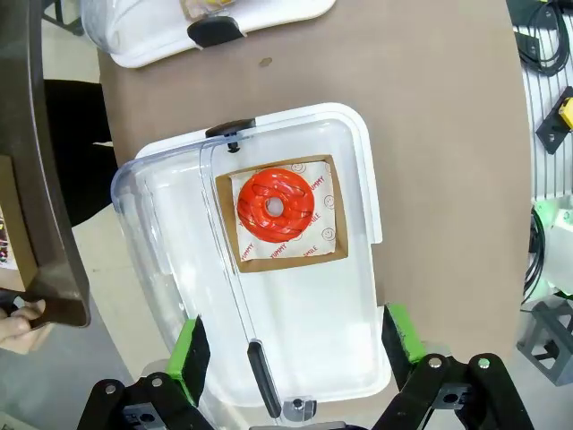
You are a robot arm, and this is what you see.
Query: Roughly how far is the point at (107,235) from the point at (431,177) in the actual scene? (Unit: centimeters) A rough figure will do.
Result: 154
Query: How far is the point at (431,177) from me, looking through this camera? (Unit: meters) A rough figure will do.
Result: 0.39
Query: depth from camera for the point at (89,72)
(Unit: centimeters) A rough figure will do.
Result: 122
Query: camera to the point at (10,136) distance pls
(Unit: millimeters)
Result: 252
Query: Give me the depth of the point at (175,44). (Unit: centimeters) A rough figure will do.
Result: 35
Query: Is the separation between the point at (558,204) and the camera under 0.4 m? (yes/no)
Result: no
